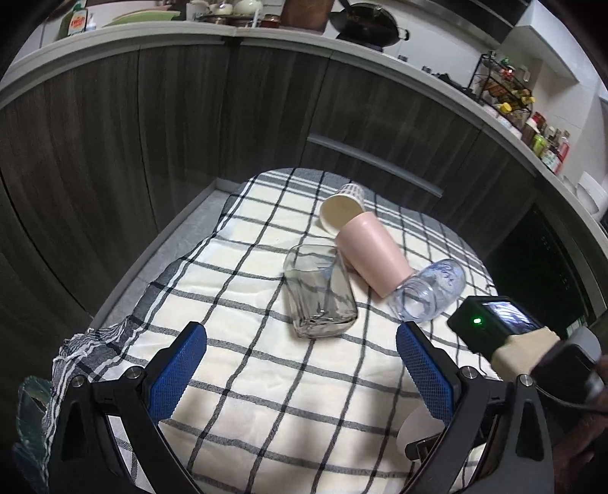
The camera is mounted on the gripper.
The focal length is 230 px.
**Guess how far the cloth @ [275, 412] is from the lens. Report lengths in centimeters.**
19.2 cm.

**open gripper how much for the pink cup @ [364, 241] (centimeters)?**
6.7 cm.

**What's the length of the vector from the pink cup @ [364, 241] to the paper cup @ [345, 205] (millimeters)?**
75 mm.

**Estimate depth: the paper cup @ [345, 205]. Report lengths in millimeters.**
345 mm.

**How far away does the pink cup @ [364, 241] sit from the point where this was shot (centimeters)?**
30.1 cm.

